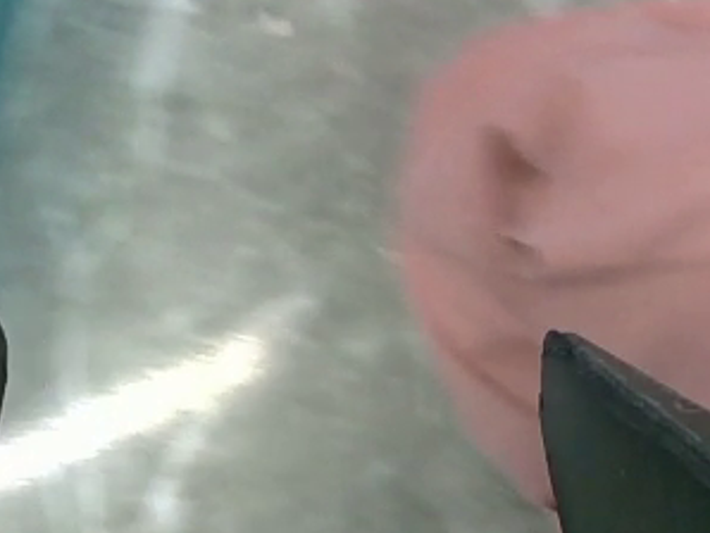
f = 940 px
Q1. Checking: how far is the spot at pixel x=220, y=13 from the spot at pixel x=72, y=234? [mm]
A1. approximately 104 mm

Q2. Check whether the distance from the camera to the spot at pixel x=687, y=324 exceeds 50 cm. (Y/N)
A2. N

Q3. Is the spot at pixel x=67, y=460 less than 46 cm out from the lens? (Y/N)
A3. Y

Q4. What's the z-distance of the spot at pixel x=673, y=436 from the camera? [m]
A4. approximately 0.101 m

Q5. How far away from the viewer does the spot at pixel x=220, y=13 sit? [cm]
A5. approximately 36.3 cm

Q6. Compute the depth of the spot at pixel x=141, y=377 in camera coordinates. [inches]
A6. approximately 13.5 in

